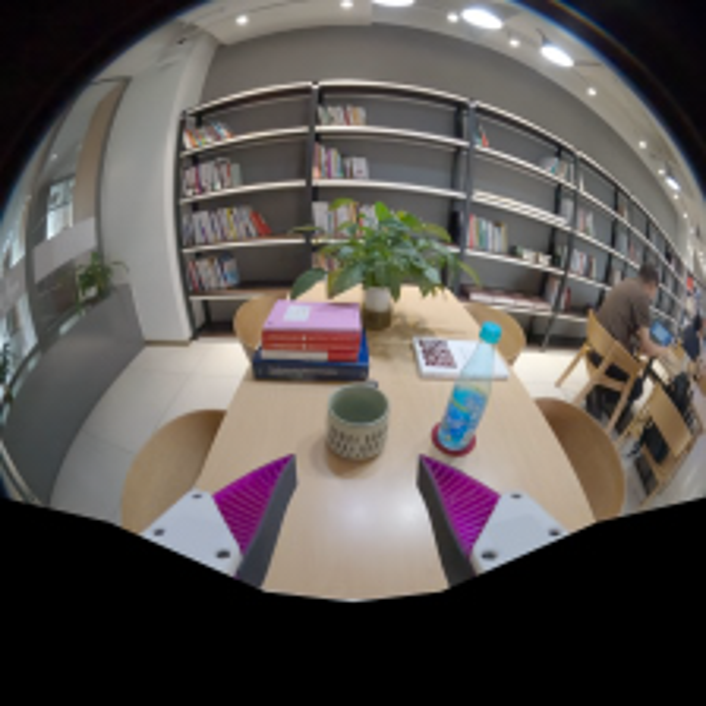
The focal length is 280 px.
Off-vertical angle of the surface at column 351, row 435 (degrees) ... 3
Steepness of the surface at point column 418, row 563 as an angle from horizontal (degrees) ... 0
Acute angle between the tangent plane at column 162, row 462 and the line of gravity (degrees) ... 27
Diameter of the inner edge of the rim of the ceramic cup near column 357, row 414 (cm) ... 9
